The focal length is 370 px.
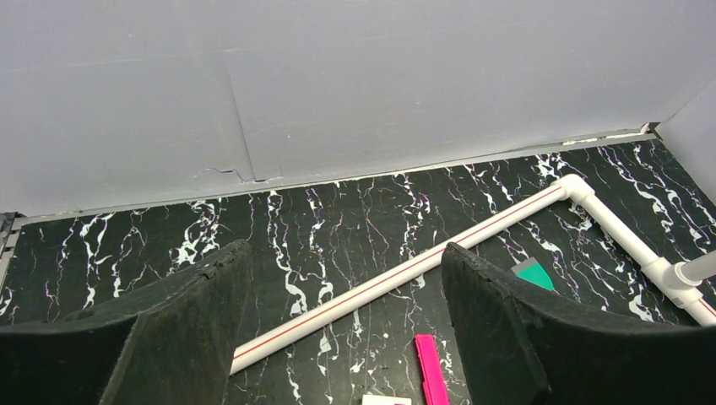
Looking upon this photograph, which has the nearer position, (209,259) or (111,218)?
(209,259)

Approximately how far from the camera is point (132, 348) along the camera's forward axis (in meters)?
0.069

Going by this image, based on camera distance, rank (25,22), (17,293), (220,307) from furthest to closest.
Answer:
(17,293), (25,22), (220,307)

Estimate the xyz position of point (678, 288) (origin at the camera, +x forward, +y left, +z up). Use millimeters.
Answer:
(488, -443, -111)

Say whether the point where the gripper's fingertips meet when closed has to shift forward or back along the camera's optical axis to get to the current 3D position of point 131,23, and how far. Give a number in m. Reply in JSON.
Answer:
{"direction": "forward", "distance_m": 0.216}

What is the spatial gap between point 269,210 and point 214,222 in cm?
8.4

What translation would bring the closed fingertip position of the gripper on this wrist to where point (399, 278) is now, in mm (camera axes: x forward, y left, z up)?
(342, -67, -79)

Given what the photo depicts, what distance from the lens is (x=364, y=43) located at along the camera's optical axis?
0.435 m

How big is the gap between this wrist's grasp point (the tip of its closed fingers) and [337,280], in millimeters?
371

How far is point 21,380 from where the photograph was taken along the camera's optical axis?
1.97 inches

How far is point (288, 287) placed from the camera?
0.503 meters

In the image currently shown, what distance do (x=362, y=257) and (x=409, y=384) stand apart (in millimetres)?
176

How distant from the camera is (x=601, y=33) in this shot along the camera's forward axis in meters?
0.496

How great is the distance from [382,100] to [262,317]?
33.7cm

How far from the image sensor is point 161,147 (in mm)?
501

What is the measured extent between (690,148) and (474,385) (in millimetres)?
823

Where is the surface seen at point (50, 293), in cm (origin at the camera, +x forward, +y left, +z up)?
(48.6, 40.7, -11.8)

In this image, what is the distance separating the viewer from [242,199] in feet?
1.895

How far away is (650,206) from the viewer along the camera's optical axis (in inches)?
23.43

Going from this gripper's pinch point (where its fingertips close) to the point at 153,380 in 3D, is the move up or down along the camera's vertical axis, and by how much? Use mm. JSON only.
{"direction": "down", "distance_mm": 19}

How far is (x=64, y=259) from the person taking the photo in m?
0.513

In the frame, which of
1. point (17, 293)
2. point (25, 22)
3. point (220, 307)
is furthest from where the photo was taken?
point (17, 293)

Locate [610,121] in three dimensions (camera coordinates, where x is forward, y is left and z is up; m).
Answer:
(0.668, -0.479, 0.158)

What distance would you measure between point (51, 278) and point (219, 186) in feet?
0.845

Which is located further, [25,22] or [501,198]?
[501,198]

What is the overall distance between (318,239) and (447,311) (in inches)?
8.17

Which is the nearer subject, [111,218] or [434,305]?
[434,305]
